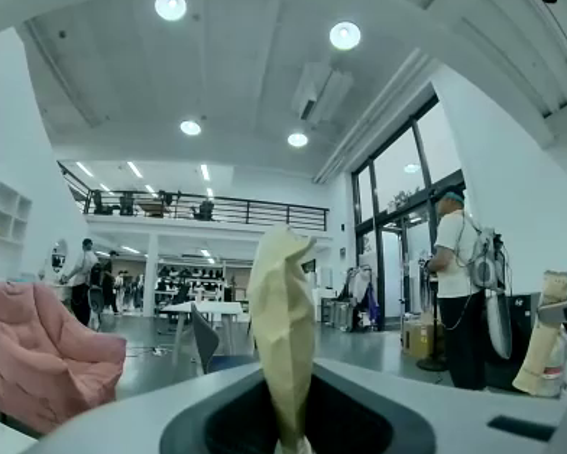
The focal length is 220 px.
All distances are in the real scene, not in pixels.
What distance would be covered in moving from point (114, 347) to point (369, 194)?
5.80 m

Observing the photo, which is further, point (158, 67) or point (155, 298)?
point (155, 298)

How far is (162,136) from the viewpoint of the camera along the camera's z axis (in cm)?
594.5

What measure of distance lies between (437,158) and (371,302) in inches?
123.28

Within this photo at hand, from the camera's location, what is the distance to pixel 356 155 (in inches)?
212.58

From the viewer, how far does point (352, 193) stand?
6079 millimetres

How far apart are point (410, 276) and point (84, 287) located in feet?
19.09

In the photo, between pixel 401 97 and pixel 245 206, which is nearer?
pixel 401 97

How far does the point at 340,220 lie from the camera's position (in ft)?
20.01

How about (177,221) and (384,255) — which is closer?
(384,255)

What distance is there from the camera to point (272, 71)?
178.59 inches

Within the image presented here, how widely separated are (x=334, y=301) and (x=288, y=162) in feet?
14.56

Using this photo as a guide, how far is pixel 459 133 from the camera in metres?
2.62

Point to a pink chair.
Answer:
(38,352)

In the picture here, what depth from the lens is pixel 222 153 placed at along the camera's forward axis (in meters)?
6.59

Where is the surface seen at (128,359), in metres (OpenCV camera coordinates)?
(-1.822, 1.483, 1.922)

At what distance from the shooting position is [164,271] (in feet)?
18.24

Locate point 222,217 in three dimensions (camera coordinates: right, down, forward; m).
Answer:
(-1.824, -0.299, 6.373)
